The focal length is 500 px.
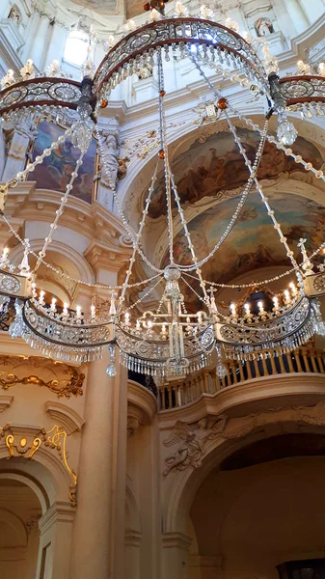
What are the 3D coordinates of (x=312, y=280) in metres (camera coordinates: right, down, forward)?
(1.44, -0.09, 4.81)

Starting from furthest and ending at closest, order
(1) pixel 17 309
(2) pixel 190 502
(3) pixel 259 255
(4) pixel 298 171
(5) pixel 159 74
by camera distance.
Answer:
(3) pixel 259 255 → (4) pixel 298 171 → (2) pixel 190 502 → (5) pixel 159 74 → (1) pixel 17 309

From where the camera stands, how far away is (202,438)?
30.4ft

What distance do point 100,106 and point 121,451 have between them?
15.0 feet

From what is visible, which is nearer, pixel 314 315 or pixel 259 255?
pixel 314 315

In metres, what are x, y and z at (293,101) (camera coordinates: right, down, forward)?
(1.31, -1.87, 5.04)

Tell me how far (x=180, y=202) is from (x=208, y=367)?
12.7 feet

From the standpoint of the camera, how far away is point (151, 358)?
532cm

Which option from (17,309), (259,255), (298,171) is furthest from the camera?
(259,255)

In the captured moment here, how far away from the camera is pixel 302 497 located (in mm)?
11180

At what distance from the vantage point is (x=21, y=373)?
725cm

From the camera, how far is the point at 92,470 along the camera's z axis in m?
6.66

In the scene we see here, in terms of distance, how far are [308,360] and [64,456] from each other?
532cm

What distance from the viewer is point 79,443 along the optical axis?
23.1ft

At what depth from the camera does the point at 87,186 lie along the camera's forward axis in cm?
1005

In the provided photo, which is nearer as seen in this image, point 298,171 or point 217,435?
point 217,435

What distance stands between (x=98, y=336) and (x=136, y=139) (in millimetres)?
7152

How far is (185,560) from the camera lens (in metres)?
8.38

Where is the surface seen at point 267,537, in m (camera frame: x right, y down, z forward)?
(2.30, 5.44, 11.04)

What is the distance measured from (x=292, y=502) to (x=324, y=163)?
7348mm

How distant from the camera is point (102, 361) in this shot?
7598 mm

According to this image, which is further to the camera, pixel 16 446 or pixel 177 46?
pixel 16 446

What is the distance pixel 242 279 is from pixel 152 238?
374cm
